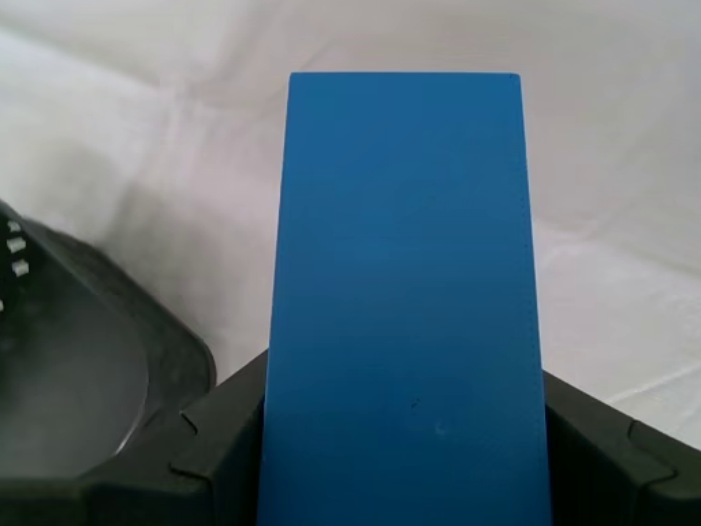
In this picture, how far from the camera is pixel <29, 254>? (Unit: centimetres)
26.2
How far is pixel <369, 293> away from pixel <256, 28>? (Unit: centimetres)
23.0
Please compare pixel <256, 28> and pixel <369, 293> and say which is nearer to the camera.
pixel <369, 293>
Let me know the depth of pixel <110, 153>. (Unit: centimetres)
27.5
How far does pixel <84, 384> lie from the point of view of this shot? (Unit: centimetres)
25.5
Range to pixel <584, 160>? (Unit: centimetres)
21.6
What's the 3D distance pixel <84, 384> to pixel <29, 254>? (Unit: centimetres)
7.1
